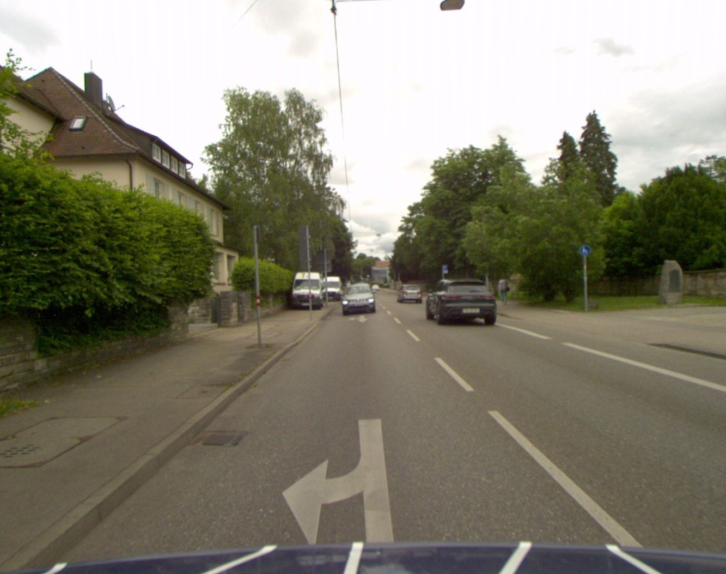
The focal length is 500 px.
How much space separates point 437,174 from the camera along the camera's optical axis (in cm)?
5873

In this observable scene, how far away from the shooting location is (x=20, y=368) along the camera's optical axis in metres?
7.41

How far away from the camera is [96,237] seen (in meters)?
8.32

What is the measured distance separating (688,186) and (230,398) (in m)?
27.4

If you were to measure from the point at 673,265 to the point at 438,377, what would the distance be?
2002 cm

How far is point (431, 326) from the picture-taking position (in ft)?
50.1

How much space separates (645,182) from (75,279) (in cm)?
3091

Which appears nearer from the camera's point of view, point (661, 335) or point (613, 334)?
point (661, 335)

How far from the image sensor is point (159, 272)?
10300 mm

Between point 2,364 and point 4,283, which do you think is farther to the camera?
point 2,364

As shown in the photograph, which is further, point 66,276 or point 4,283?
point 66,276

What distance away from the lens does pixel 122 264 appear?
342 inches

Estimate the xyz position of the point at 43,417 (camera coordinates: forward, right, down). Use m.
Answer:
(6.13, -4.00, 1.63)

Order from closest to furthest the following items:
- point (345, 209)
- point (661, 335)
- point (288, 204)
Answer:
point (661, 335), point (288, 204), point (345, 209)

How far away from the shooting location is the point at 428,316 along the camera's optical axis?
63.6 ft

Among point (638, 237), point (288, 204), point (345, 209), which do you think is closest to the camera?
point (638, 237)

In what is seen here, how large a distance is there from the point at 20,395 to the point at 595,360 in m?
9.48

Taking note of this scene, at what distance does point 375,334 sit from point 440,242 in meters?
45.4

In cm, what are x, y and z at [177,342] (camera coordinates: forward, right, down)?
(1377, -519, 156)

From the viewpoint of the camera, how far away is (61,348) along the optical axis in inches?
337

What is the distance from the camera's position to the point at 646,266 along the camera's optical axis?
93.8ft

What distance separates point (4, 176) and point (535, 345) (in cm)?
1002

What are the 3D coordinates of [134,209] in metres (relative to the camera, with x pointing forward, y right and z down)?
(10.01, -4.64, -1.56)
